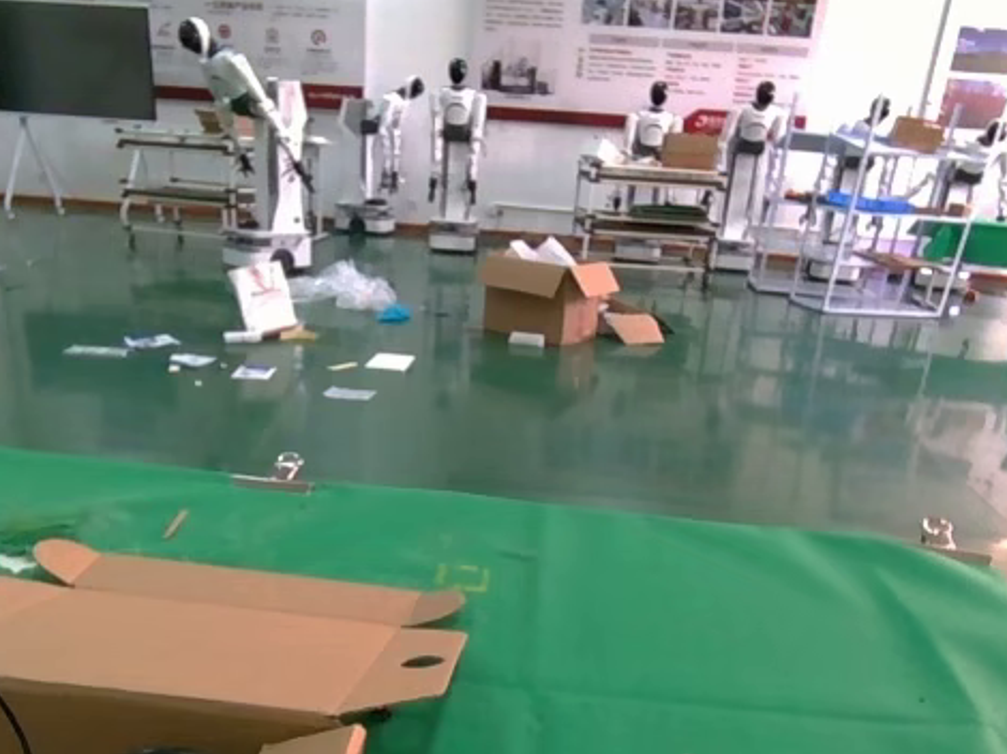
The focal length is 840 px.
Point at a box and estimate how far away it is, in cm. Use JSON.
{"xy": [540, 298], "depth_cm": 402.7}
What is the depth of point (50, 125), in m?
5.630
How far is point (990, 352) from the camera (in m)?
4.338
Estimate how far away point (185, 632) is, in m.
0.497
